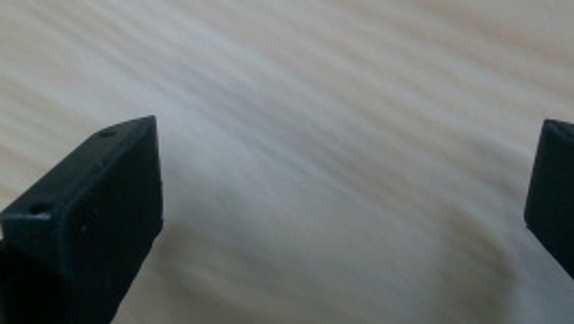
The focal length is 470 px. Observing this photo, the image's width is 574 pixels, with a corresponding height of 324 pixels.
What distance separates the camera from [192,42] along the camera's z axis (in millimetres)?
134

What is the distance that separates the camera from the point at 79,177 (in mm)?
70

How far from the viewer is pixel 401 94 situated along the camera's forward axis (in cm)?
12.7

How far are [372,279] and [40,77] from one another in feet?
0.33

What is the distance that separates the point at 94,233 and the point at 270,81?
71 mm

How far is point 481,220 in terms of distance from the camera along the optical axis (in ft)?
0.37

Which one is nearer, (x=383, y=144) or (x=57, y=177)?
(x=57, y=177)

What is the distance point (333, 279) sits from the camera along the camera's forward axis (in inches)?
4.12

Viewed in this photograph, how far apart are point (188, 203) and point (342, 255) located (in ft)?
0.12

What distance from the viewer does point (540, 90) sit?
12.9 cm

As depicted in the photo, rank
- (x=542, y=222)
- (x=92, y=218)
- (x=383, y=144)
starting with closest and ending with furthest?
(x=92, y=218)
(x=542, y=222)
(x=383, y=144)

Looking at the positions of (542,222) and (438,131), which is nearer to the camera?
(542,222)

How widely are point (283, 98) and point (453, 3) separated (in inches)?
2.57

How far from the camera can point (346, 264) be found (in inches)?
4.18

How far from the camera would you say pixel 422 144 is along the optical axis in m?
0.12

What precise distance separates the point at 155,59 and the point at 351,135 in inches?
2.29

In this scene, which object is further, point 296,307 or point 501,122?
point 501,122

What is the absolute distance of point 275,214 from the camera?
0.11 m

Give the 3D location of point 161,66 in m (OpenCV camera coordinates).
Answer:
(-0.034, -0.027, 0.130)

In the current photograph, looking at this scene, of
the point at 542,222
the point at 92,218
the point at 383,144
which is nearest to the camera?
the point at 92,218

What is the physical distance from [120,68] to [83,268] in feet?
0.25

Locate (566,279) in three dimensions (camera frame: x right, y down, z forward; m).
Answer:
(0.062, 0.026, 0.105)

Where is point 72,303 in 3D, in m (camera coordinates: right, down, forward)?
(-0.029, 0.019, 0.065)
